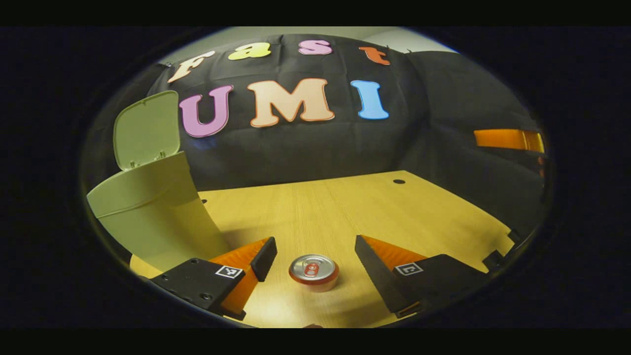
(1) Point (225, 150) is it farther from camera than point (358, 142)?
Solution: no
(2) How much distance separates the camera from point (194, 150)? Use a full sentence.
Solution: The camera is separated from point (194, 150) by 56.7 centimetres.
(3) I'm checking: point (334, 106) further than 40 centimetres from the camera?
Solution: yes
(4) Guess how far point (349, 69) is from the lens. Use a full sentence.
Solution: In camera coordinates, point (349, 69) has a depth of 55.5 centimetres.
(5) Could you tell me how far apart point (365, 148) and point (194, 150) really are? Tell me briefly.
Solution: Straight-line distance, point (365, 148) to point (194, 150): 83.8 centimetres.
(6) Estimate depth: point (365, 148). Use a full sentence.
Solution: As far as I can tell, point (365, 148) is 73.2 centimetres from the camera.
